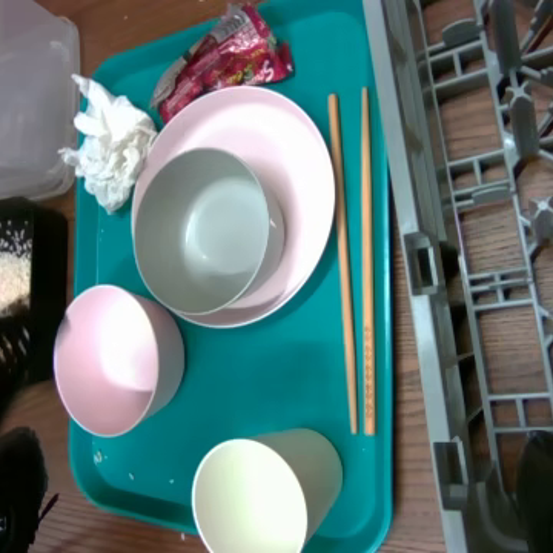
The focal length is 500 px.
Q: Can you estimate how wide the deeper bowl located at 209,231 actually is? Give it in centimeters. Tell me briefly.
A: 11.3 centimetres, roughly.
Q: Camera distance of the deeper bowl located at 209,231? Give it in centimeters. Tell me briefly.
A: Looks like 40.2 centimetres.
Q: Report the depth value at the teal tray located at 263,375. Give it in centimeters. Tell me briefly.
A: I'd estimate 37.8 centimetres.
